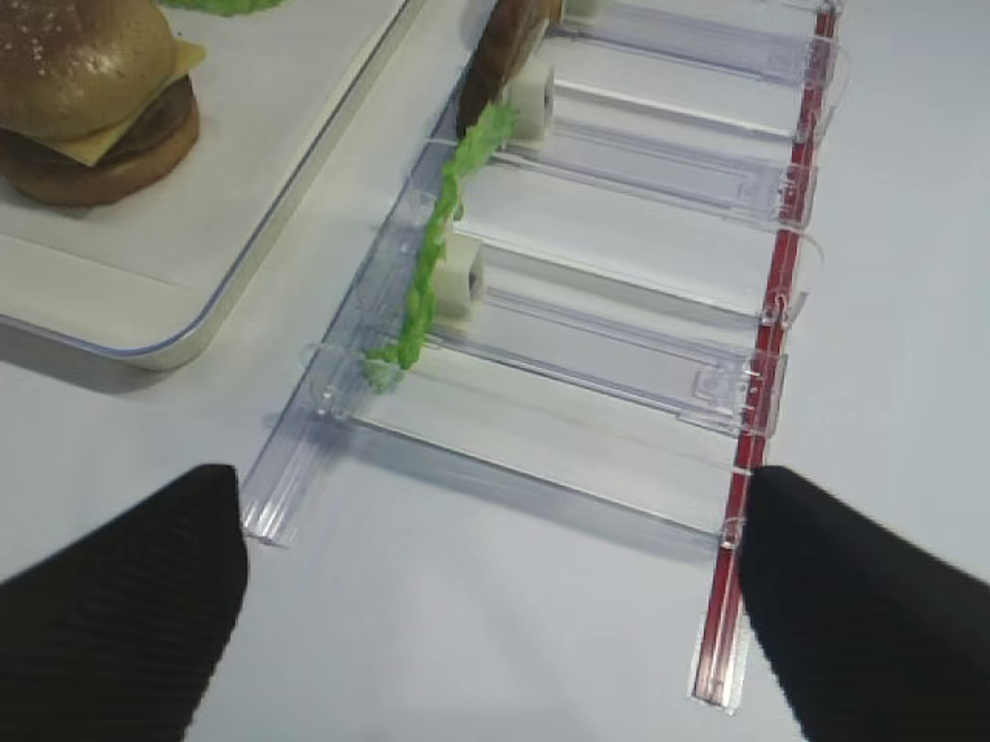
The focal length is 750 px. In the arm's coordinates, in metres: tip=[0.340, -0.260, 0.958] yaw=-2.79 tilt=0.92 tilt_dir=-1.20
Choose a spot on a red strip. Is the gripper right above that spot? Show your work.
Red strip: at (716, 657)
Going straight down, the gripper lands at: (508, 662)
Error right in the picture ≈ 0.072 m
Error up in the picture ≈ 0.001 m
Picture right, in the arm's axes = (cos(yaw), sin(yaw)) = (cos(-2.79), sin(-2.79)) = (-0.939, -0.344)
Picture up, in the arm's axes = (-sin(yaw), cos(yaw)) = (0.344, -0.939)
Move = error right × picture right + error up × picture up = 0.072 × (-0.939, -0.344) + 0.001 × (0.344, -0.939) = (-0.067, -0.026) m
Target = tip + move = (0.340, -0.260) + (-0.067, -0.026) = (0.273, -0.286) m
Distance to move = √((-0.067)² + (-0.026)²) = 0.072 m
Lined up (within 0.02 m)? 0.072 ≥ 0.02, so no
